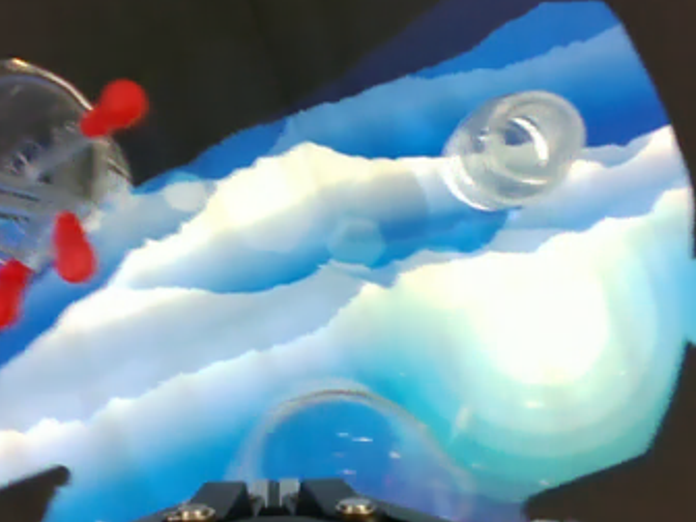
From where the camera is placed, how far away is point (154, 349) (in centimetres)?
42.4

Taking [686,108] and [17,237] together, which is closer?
[17,237]

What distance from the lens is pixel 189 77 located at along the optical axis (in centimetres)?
42.9

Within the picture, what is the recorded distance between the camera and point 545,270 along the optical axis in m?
0.437

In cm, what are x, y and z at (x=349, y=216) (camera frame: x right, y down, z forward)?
(0.0, -2.1, 43.2)

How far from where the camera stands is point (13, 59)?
16.66 inches

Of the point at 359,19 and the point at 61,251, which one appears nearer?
the point at 61,251

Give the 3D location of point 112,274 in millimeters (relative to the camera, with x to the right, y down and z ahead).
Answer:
(-108, 6, 424)

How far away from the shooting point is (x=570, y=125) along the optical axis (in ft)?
1.187

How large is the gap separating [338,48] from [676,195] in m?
0.169

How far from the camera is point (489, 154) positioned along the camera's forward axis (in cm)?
37.0

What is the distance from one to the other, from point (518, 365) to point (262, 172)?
147 millimetres

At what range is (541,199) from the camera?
0.438 metres

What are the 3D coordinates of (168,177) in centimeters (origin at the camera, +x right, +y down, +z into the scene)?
(-8.3, -3.9, 42.7)

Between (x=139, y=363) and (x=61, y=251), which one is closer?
(x=61, y=251)

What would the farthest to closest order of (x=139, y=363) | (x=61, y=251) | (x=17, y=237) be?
(x=139, y=363), (x=17, y=237), (x=61, y=251)

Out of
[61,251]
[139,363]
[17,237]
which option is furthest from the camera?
[139,363]

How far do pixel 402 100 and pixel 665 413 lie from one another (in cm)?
18.7

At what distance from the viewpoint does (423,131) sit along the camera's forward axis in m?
0.436

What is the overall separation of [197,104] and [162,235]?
2.47 inches

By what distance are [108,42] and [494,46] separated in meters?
0.179

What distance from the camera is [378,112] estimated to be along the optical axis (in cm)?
43.5

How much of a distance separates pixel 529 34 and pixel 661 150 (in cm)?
8.1
